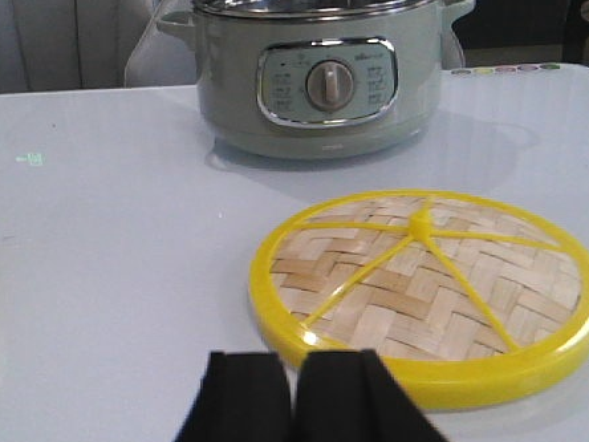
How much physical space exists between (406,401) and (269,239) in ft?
1.201

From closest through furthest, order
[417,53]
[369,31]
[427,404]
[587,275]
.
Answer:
1. [427,404]
2. [587,275]
3. [369,31]
4. [417,53]

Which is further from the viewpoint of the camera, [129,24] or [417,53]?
[129,24]

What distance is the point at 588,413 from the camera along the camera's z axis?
336mm

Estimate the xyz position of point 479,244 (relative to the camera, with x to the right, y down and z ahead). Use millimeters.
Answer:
(116, 15, 411)

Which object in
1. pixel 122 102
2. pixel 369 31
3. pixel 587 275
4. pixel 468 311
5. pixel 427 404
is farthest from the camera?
pixel 122 102

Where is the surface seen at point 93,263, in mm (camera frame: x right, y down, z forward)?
(-149, 32, 484)

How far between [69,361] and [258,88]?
285 mm

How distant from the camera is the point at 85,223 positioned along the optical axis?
542 mm

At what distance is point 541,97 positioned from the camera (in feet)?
2.475

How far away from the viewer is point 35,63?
1486 millimetres

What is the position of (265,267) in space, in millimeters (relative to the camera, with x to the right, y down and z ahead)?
(-19, 31, 429)

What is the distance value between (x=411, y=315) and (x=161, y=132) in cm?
44.3

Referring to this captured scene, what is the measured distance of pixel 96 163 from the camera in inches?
25.65

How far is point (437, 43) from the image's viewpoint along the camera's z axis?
2.012 feet

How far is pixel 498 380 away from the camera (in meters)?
0.332

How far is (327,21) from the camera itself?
1.757ft

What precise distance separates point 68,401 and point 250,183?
281mm

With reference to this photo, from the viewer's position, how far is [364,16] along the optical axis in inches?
21.33

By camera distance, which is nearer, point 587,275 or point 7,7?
point 587,275

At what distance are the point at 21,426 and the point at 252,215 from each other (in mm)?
250

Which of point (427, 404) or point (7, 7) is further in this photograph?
point (7, 7)

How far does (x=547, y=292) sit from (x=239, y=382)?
0.315 m
